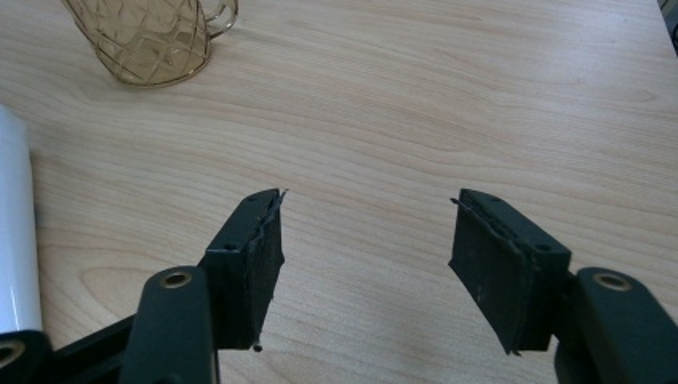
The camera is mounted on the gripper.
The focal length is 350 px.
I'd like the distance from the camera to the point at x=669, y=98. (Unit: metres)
~0.215 metres.
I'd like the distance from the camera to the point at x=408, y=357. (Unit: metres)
~0.127 metres.
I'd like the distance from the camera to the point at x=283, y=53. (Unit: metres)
~0.248 metres.
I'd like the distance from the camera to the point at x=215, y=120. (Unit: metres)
~0.206 metres.
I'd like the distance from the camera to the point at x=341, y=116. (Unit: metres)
~0.207 metres.
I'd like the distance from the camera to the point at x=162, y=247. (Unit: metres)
~0.156 metres.
